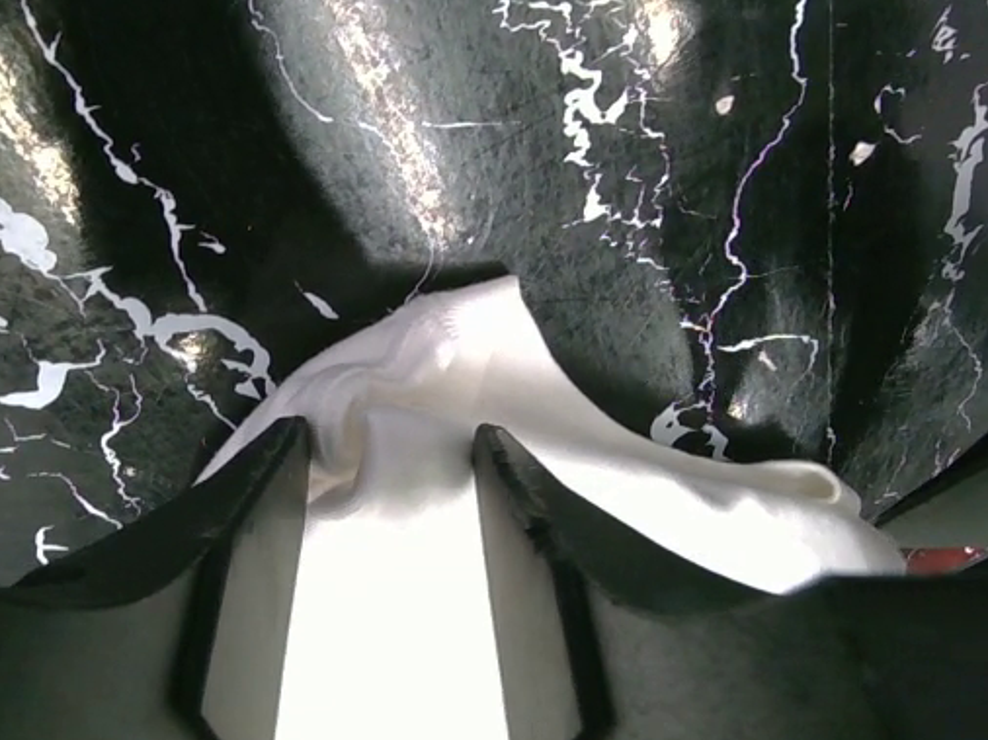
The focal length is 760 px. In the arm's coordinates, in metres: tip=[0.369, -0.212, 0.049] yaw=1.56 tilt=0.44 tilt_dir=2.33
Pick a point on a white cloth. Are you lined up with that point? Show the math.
White cloth: pixel (440, 371)
Where the gripper would land: (382, 419)
Error right in the image ~ 0.018 m
Error up in the image ~ -0.002 m
Image right, in the arm's axes = (cos(yaw), sin(yaw)) = (cos(1.56), sin(1.56)) = (0.011, 1.000)
Image up, in the arm's axes = (-sin(yaw), cos(yaw)) = (-1.000, 0.011)
Move = error right * image right + error up * image up = 0.018 * (0.011, 1.000) + (-0.002) * (-1.000, 0.011) = (0.002, 0.018) m
Goal = tip + move = (0.369, -0.212) + (0.002, 0.018) = (0.371, -0.194) m
Distance to move = sqrt(0.002**2 + 0.018**2) = 0.018 m
Lined up (within 0.02 m)? 0.018 < 0.02, so yes
